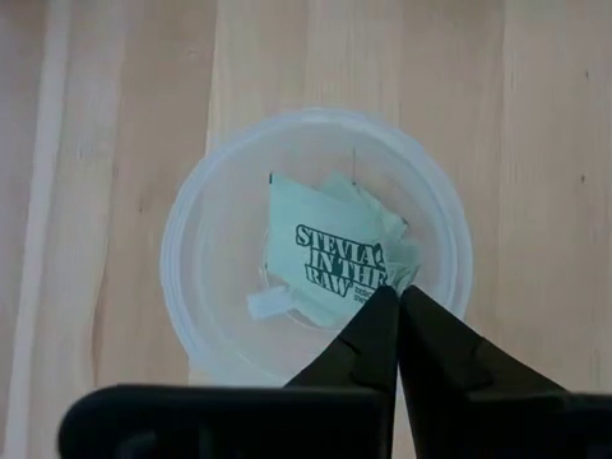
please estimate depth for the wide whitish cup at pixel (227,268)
7.6 in.
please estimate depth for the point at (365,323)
3.1 in.
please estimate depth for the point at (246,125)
8.1 in.
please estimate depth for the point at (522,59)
7.2 in.
